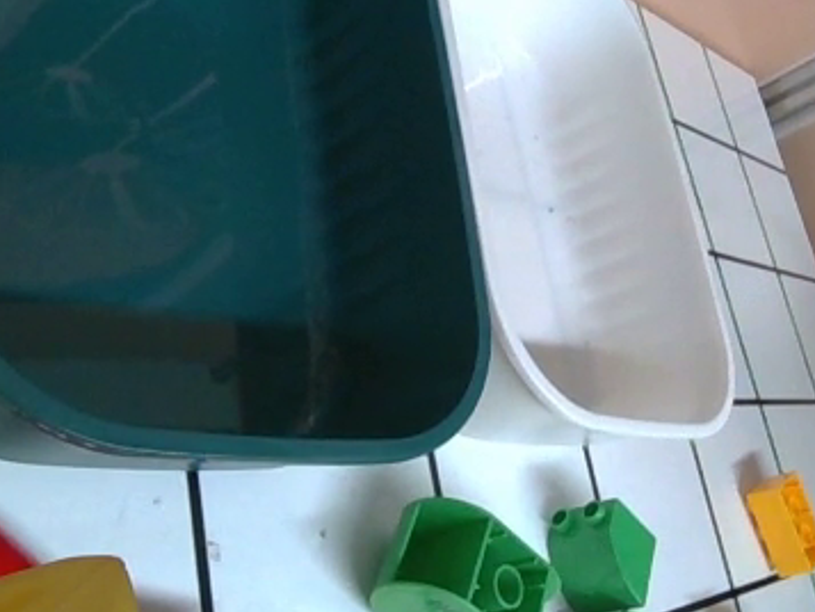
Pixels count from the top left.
If the photo were flipped vertically, which side would the teal tub at x=158, y=90 be on, right or left?
Answer:
left
To slip past the teal tub at x=158, y=90 without contact, should the gripper travel along the right or left part of the frame?
Answer:
right
